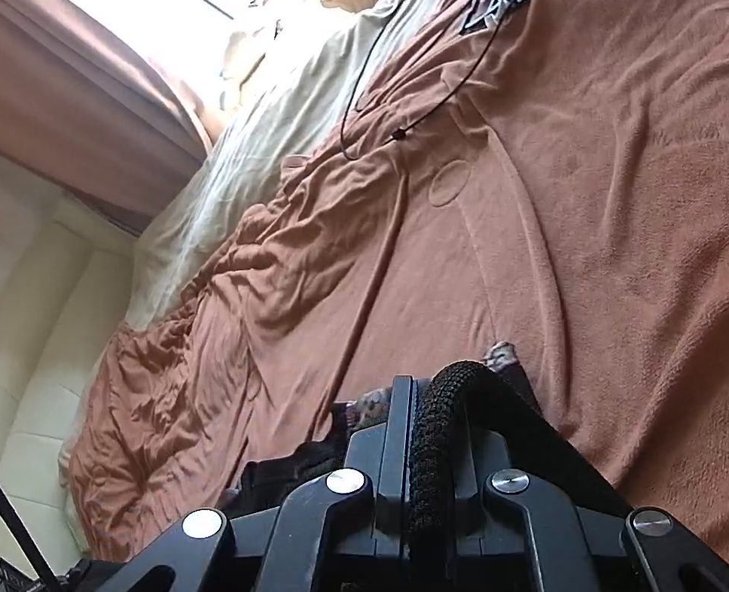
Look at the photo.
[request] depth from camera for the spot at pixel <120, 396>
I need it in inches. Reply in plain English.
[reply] The spot at pixel <120, 396> is at a depth of 42.3 inches.
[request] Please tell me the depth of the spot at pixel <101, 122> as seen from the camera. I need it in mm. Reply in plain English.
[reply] In camera coordinates, the spot at pixel <101, 122> has a depth of 1451 millimetres.
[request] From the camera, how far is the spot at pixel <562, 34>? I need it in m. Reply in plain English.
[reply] The spot at pixel <562, 34> sits 0.359 metres from the camera.
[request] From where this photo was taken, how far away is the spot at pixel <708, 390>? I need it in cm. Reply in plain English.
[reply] The estimated depth of the spot at pixel <708, 390> from the camera is 15.8 centimetres.
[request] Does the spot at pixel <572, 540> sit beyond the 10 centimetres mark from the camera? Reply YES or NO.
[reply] NO
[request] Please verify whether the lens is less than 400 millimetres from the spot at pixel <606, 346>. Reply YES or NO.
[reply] YES
